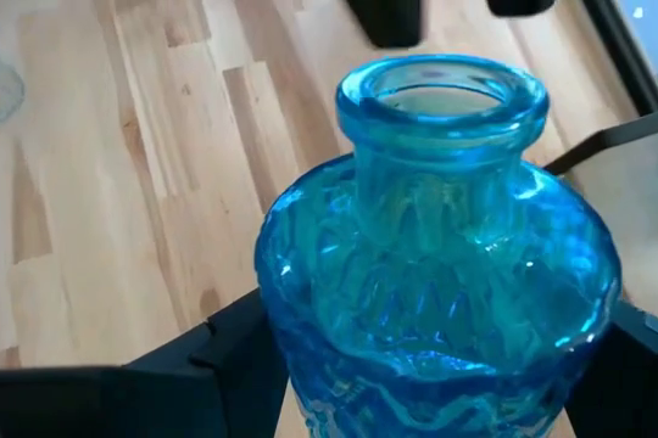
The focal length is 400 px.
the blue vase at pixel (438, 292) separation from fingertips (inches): 2
